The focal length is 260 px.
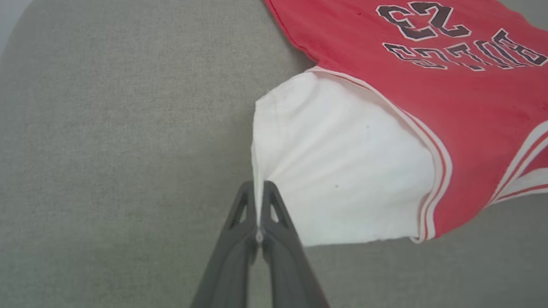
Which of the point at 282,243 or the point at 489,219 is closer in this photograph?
the point at 282,243

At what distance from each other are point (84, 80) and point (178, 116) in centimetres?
12.0

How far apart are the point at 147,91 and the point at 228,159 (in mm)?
108

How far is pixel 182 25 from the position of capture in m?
0.29

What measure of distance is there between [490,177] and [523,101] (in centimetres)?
9.6

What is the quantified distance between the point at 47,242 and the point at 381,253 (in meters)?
0.27

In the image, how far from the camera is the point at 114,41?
275 millimetres

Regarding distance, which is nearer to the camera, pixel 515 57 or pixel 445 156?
pixel 445 156

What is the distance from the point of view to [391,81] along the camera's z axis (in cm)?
22.7

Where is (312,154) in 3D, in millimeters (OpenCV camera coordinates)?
(25, 0, 170)

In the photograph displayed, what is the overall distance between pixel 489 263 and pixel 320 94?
0.639ft

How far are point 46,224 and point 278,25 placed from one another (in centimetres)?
29.7

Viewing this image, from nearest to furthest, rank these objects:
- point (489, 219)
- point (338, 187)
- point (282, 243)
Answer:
point (282, 243), point (338, 187), point (489, 219)

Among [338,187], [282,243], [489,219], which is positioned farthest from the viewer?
[489,219]

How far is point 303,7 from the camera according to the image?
294 mm

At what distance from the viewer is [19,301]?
179 mm

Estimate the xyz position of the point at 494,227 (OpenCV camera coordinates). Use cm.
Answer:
(18.6, 6.3, 21.9)

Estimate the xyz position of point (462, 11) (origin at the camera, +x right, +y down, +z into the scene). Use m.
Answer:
(0.233, -0.177, 0.311)

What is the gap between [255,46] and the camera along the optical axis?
0.27 m

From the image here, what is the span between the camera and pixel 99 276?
0.19m

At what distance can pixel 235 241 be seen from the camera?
0.232ft

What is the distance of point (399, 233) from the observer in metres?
0.19

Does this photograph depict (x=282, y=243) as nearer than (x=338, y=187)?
Yes
